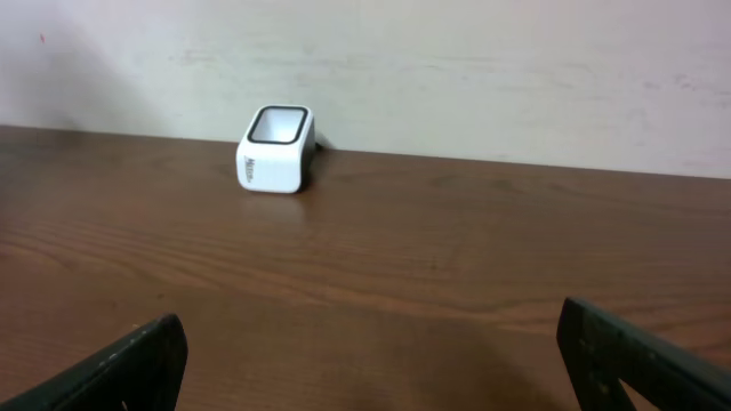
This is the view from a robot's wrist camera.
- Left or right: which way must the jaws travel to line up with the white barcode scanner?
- left
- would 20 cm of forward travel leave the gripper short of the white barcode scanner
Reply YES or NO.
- YES
